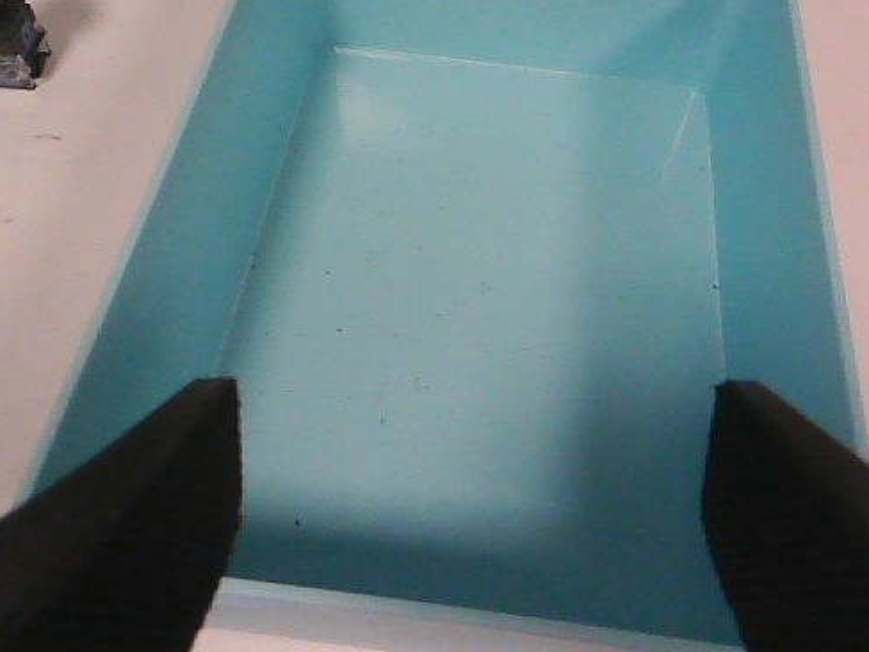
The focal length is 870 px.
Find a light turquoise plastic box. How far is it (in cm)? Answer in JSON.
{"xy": [488, 203], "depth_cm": 42.5}
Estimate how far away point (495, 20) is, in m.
0.46
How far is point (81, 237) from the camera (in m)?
0.41
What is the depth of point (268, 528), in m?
0.33
